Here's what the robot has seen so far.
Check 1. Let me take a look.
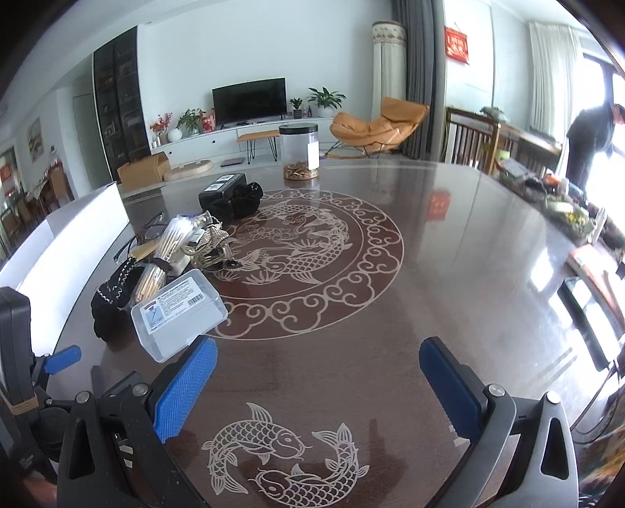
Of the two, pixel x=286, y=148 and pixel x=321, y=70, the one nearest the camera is pixel x=286, y=148.
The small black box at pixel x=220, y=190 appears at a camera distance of 15.5 inches.
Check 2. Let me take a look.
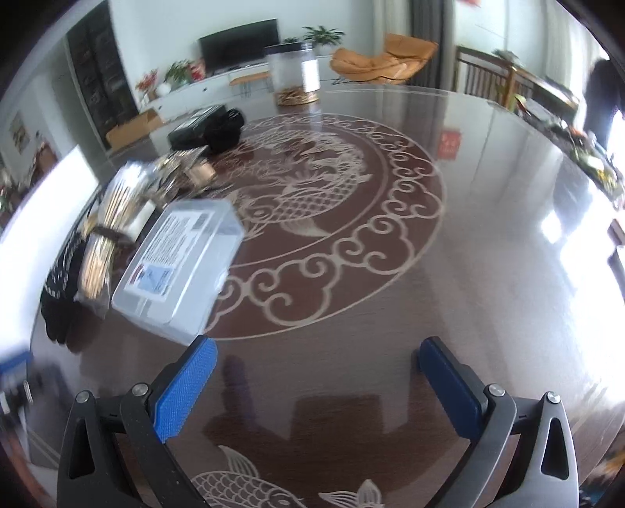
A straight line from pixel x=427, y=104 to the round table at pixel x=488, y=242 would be 13.7 inches long.
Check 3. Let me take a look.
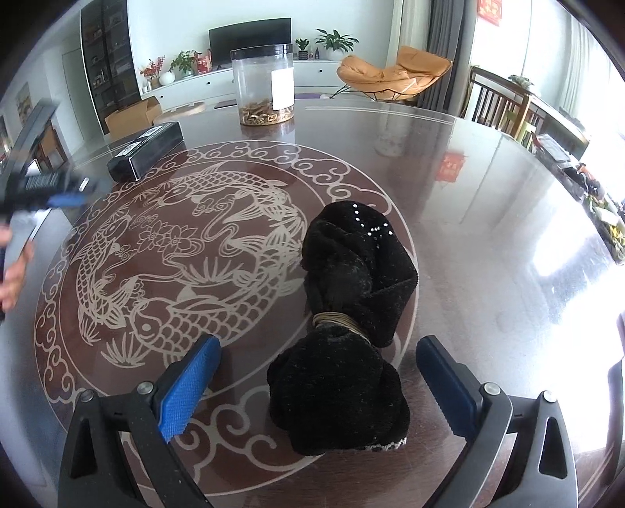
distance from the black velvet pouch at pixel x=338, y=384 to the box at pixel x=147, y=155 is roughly 12.1 inches
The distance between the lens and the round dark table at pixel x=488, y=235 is 6.6 inches.
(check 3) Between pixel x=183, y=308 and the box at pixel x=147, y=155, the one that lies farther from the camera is the box at pixel x=147, y=155.
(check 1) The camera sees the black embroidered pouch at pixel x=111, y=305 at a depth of 7.7 inches.
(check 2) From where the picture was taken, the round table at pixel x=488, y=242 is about 5.8 inches away.
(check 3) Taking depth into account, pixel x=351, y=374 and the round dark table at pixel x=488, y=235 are 7.1 inches apart.
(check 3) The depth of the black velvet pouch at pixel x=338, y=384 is 2.8 inches.
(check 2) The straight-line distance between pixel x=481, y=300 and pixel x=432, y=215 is 3.0 inches.
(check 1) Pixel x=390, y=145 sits 69.4 inches from the camera.
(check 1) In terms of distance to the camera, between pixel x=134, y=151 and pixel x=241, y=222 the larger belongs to pixel x=134, y=151.
